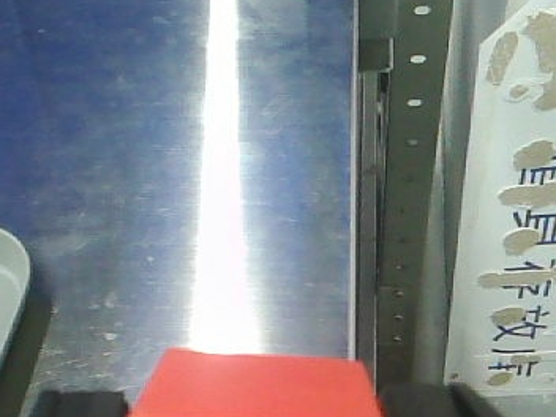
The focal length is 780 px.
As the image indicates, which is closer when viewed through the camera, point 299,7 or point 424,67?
point 299,7

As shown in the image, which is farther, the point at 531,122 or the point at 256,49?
the point at 531,122

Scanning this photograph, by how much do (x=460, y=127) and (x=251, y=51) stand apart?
1.641 ft

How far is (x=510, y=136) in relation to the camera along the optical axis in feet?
2.723

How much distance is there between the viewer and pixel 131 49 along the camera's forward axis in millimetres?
445

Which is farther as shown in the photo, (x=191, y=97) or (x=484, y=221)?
(x=484, y=221)

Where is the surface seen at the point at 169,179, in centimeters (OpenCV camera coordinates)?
(-5.1, -1.4, 37.1)

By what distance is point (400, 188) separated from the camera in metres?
0.835

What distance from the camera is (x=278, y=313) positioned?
315 mm

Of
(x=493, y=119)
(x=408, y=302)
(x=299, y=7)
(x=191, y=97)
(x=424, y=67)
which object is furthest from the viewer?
(x=408, y=302)

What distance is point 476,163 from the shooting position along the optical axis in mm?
855

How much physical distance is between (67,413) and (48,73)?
36.2 cm

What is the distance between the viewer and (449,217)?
0.995 m

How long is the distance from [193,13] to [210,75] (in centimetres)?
6.1

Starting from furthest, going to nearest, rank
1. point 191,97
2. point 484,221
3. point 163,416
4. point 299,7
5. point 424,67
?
point 484,221
point 424,67
point 299,7
point 191,97
point 163,416

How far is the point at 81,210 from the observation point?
36.0 cm

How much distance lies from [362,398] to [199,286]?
0.224 m

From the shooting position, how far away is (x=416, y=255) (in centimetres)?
91.7

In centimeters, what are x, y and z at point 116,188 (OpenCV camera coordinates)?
(-7.7, -0.9, 36.9)

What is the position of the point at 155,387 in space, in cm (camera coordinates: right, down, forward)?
(-1.7, 2.4, 10.5)

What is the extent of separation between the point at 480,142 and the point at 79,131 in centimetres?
54.1

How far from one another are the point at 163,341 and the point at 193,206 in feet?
0.240

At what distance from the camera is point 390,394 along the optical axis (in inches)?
4.27
